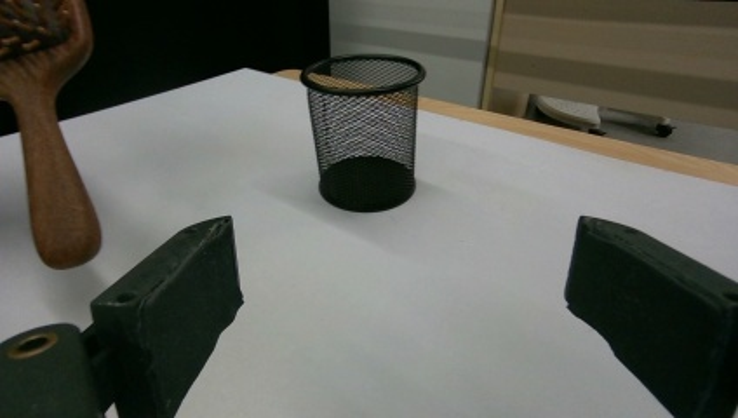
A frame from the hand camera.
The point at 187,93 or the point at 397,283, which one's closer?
the point at 397,283
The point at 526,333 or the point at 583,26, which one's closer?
the point at 526,333
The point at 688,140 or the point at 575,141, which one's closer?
the point at 575,141
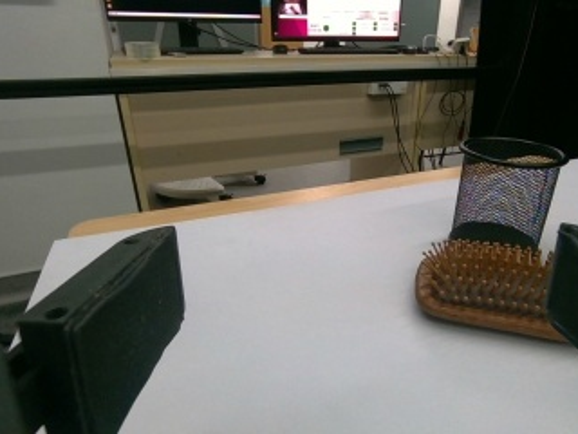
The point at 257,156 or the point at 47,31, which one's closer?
the point at 47,31
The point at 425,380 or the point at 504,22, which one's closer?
the point at 425,380
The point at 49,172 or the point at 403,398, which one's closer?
the point at 403,398
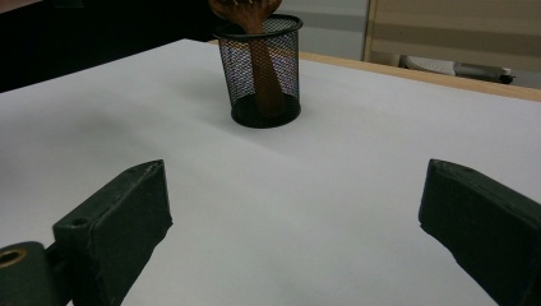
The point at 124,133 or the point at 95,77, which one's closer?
the point at 124,133
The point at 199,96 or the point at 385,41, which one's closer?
the point at 199,96
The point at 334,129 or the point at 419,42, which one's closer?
the point at 334,129
